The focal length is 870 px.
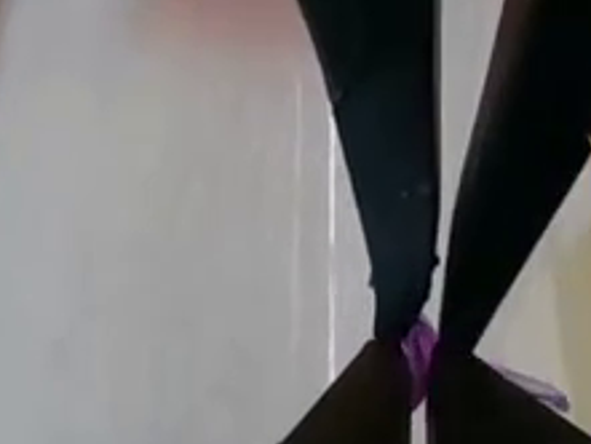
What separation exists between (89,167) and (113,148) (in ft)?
0.05

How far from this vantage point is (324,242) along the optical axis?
37.6cm

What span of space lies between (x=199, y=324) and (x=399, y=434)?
290mm

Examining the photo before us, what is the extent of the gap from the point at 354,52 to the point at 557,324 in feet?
0.91

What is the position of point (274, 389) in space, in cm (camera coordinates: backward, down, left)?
(-34.3, 6.6, 0.8)

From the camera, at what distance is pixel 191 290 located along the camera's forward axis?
14.66 inches

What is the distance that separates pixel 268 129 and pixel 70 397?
5.93 inches

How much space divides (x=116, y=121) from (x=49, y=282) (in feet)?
0.29

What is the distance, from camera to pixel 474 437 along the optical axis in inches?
3.09

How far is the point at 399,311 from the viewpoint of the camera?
0.11m

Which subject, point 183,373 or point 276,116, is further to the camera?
point 276,116

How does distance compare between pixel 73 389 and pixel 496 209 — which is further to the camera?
pixel 73 389

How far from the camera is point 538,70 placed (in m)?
0.09

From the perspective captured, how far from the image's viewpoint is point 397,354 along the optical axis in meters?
0.10

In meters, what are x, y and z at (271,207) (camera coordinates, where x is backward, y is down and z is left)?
(-0.389, -0.006, 0.010)

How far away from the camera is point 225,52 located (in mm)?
443

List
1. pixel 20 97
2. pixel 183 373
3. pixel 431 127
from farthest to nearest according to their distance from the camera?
pixel 20 97 → pixel 183 373 → pixel 431 127

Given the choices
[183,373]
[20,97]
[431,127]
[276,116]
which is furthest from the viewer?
[20,97]

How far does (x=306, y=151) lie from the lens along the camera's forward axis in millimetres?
403

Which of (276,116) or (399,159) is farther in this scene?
(276,116)

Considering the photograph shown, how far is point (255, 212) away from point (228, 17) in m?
0.12

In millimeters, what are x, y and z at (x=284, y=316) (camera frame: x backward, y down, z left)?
(-359, 39, 4)

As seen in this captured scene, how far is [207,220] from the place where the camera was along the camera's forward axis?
1.280 feet
